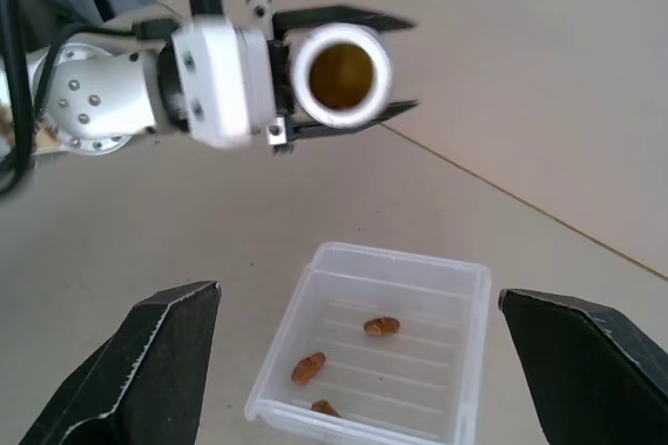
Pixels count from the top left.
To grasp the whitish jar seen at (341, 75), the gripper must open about 4.6 centimeters.
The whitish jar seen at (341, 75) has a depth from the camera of 21.3 centimeters.
